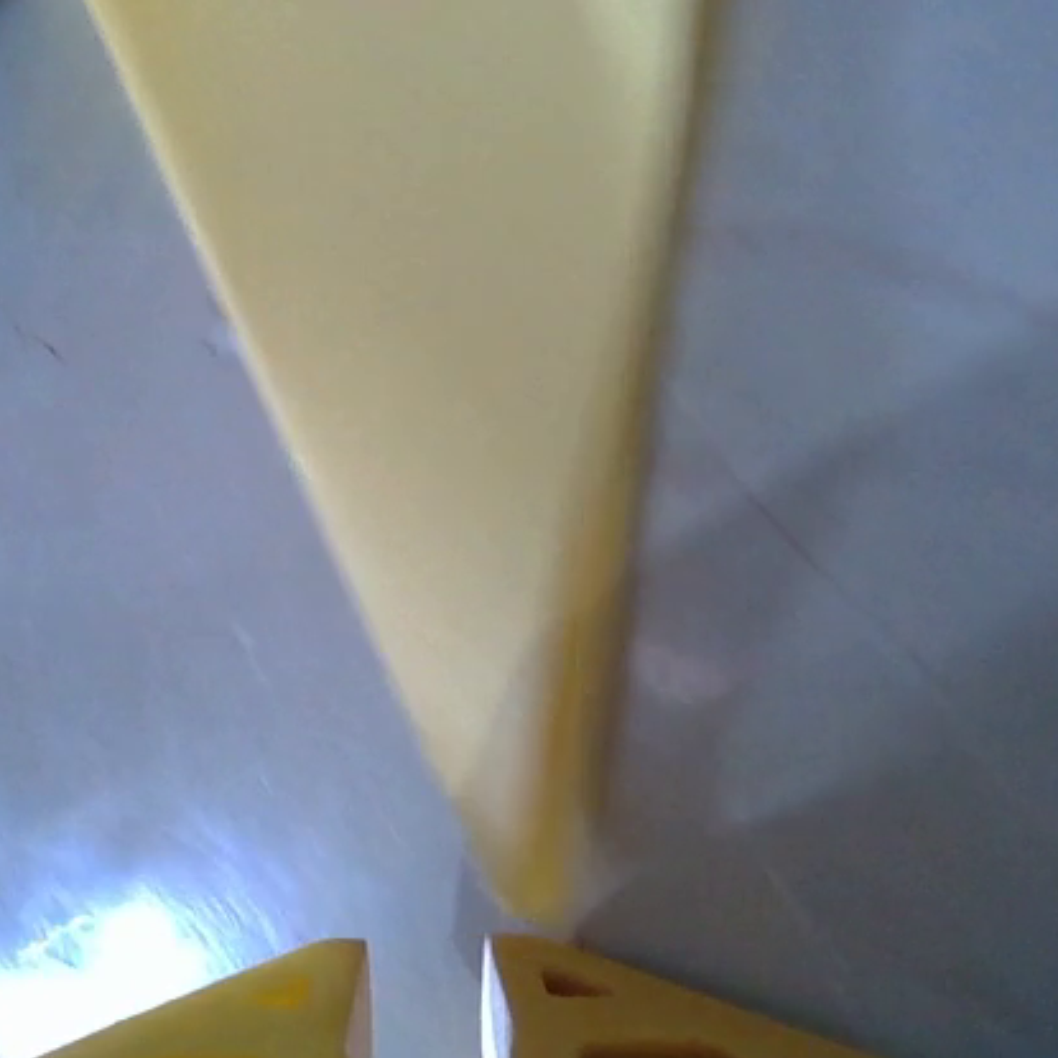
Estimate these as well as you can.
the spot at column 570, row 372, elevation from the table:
0 millimeters
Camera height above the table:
64 millimeters
